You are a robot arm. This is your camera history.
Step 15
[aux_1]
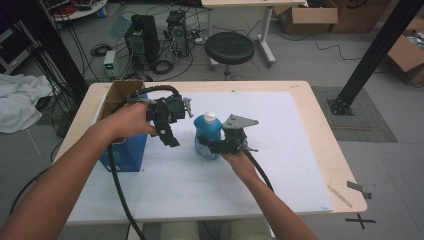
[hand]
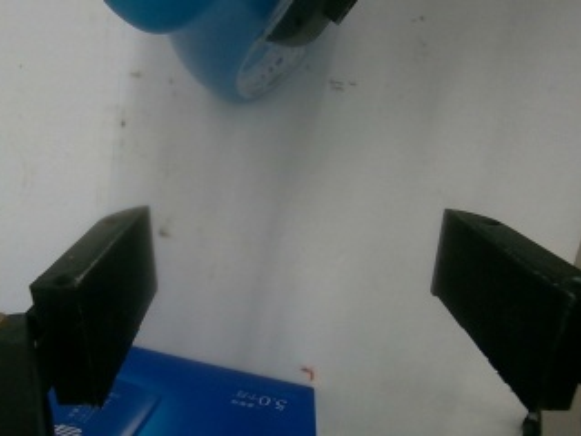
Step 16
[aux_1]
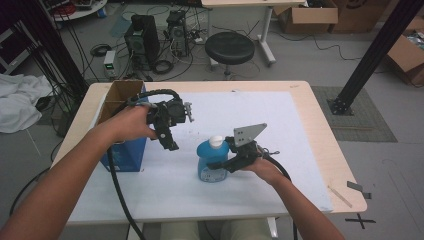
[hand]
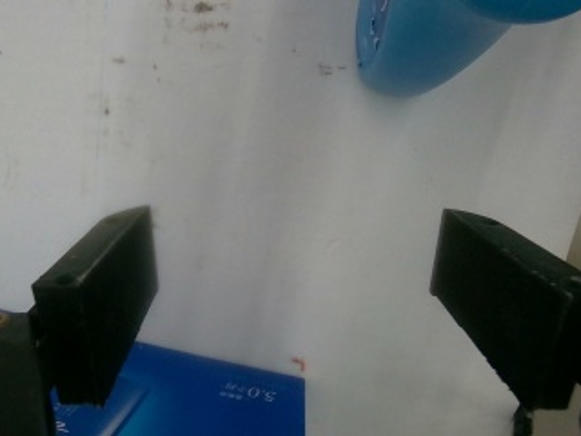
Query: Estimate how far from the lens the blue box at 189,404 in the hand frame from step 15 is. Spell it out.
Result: two hundred twenty millimetres
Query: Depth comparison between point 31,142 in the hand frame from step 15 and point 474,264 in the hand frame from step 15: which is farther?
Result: point 31,142 in the hand frame from step 15
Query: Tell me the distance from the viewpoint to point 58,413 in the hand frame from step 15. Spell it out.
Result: one hundred eighty-seven millimetres
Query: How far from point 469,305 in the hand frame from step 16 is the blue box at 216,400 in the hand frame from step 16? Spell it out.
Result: one hundred seventy-four millimetres
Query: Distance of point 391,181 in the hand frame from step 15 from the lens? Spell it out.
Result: two hundred forty-eight millimetres
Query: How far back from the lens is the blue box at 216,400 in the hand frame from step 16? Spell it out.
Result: two hundred twenty millimetres
